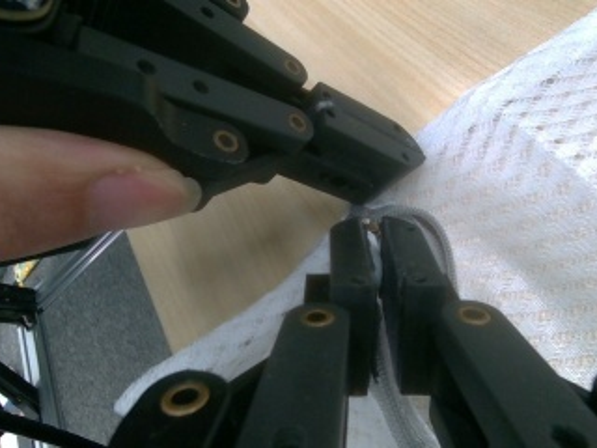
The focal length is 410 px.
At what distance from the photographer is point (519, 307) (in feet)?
0.343

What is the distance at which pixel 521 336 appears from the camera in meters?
0.069

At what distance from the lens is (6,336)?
127.9cm

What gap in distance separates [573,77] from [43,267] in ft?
4.879

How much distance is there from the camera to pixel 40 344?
1207 millimetres

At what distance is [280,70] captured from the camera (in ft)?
0.281

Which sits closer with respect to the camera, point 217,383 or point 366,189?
point 217,383

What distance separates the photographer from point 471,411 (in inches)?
2.62

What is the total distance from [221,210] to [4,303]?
1.310 metres

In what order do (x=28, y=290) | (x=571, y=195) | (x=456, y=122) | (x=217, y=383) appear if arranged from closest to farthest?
(x=217, y=383) → (x=571, y=195) → (x=456, y=122) → (x=28, y=290)

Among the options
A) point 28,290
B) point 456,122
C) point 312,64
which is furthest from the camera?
point 28,290

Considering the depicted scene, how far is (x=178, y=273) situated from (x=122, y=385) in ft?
3.253

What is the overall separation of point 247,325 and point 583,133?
0.392ft

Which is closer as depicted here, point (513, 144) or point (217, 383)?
point (217, 383)

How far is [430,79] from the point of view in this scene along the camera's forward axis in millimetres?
143

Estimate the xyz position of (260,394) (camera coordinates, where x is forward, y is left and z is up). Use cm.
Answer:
(6.2, 0.6, -2.6)

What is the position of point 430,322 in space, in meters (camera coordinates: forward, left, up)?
(0.082, -0.027, -0.020)

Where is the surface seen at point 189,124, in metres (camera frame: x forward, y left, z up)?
(0.065, 0.017, 0.016)

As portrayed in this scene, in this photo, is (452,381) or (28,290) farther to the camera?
(28,290)

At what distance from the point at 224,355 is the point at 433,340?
79mm

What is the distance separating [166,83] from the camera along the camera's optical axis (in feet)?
0.212

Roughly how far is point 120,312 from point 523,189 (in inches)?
44.86

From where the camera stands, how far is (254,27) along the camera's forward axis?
203 mm
